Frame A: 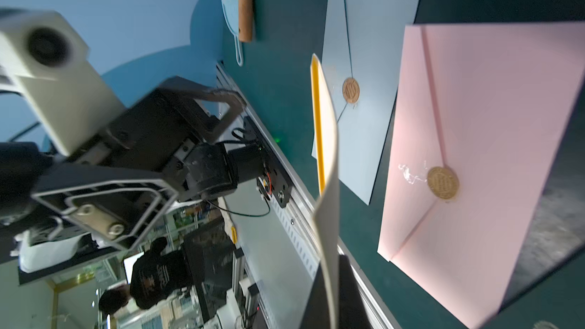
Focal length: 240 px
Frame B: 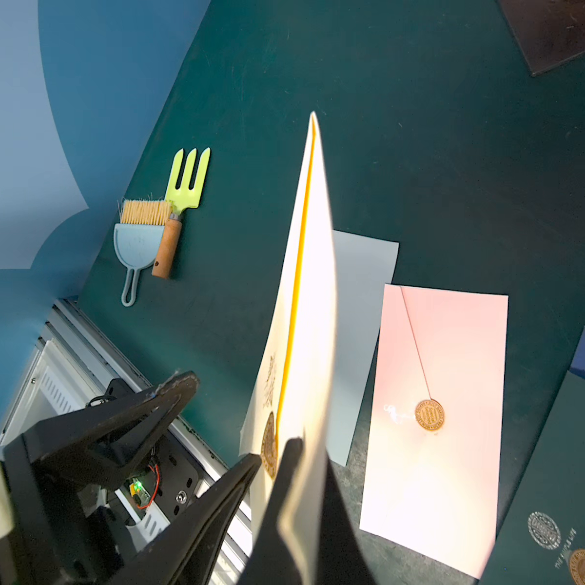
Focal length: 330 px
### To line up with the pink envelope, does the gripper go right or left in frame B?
right

